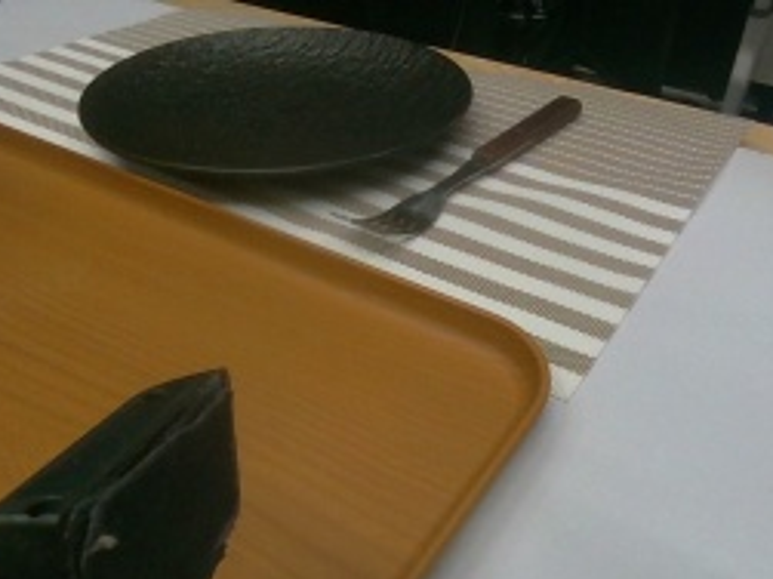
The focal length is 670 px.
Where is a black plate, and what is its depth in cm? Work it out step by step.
Position in the image: (257, 100)
Edge pixels: (81, 101), (469, 101)
Span in the image = 469 - 81 = 388 px
Real span ~ 20.5 cm
Distance from the camera = focal length * real span / span in the image = 670 * 20.5 / 388 = 35.4 cm
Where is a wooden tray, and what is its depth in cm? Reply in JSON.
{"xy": [26, 284], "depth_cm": 26.7}
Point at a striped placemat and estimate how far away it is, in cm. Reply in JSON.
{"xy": [549, 241], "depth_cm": 30.4}
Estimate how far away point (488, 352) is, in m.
0.24
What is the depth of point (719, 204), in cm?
33.5
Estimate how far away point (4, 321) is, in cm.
25.0
